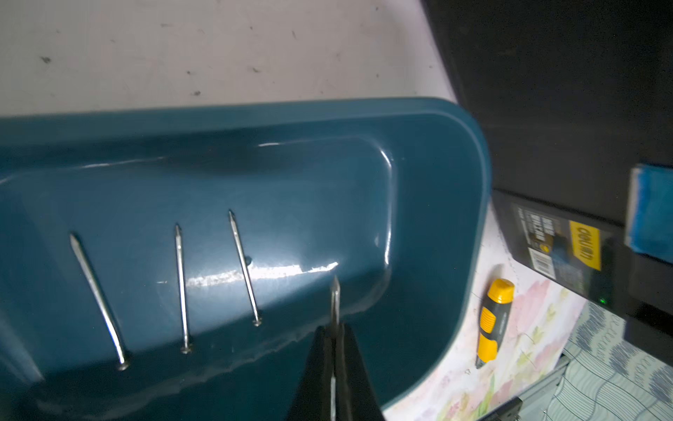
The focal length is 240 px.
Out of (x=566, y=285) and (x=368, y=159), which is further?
(x=566, y=285)

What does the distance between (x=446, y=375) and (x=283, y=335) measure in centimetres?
26.6

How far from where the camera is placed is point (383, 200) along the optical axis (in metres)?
0.170

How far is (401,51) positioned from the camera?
14.5cm

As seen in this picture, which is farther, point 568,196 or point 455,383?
point 455,383

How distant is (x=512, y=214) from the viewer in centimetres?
21.9

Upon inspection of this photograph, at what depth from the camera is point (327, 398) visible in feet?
0.204

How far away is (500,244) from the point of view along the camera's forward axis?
0.888 ft

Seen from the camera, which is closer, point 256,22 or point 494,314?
point 256,22

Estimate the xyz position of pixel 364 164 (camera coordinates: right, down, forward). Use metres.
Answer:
(0.021, -0.025, 0.154)

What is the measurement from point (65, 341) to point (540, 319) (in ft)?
1.897

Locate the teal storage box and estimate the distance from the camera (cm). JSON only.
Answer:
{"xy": [474, 175], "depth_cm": 11.5}

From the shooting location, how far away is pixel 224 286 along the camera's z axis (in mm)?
141

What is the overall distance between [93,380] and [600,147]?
0.284 m

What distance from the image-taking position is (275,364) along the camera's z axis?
0.162 m

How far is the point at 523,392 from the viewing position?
485 millimetres

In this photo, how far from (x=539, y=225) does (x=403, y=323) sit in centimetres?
14.2

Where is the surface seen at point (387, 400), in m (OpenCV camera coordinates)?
(0.035, 0.113, 0.146)
